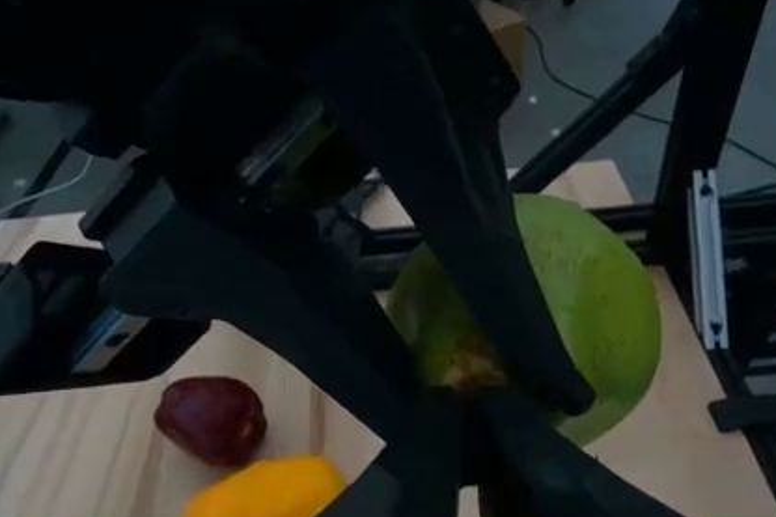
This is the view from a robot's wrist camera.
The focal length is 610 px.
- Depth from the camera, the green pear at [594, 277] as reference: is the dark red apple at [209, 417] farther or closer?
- farther
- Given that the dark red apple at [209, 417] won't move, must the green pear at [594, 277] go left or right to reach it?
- left
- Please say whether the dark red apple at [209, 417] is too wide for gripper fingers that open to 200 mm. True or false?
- false
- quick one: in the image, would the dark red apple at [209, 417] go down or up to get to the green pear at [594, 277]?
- up
